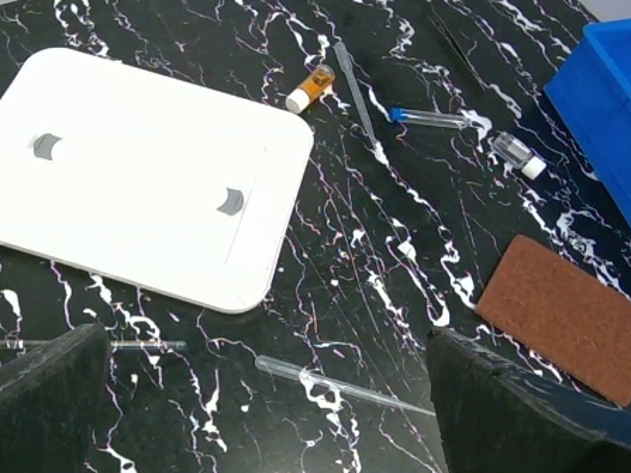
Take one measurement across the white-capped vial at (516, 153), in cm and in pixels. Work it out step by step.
Physical size ≈ 5.5 cm
Endpoints: (498, 138), (540, 173)
Size in the image = sqrt((540 - 498)^2 + (173 - 138)^2) = 55 px
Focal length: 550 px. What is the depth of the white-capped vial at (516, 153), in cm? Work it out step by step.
Depth = focal length * physical size / size in the image = 550 * 5.5 / 55 = 55.0 cm
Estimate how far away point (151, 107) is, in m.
0.541
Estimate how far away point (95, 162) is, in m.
0.510
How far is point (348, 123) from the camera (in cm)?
57.1
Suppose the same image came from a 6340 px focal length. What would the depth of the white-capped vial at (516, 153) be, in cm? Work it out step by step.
Depth = focal length * physical size / size in the image = 6340 * 5.5 / 55 = 634.0 cm
